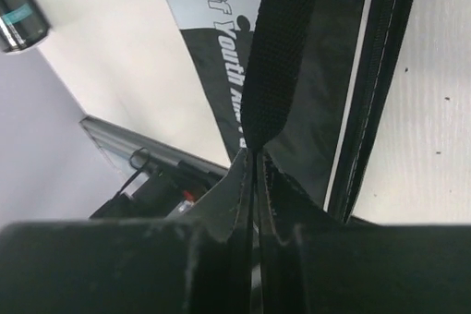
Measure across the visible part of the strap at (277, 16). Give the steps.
Actual size: about 1.6 cm
Edges: (259, 12), (308, 23)
Size in the image = sqrt((308 - 259)^2 + (23 - 12)^2) = 50 px
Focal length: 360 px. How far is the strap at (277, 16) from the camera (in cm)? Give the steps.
Distance from the camera = focal length * actual size / size in the image = 360 * 1.6 / 50 = 11.5 cm
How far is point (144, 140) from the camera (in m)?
0.57
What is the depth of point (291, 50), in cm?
12.1
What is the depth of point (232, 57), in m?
0.27
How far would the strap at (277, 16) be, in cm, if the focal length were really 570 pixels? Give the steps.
Distance from the camera = focal length * actual size / size in the image = 570 * 1.6 / 50 = 18.2 cm
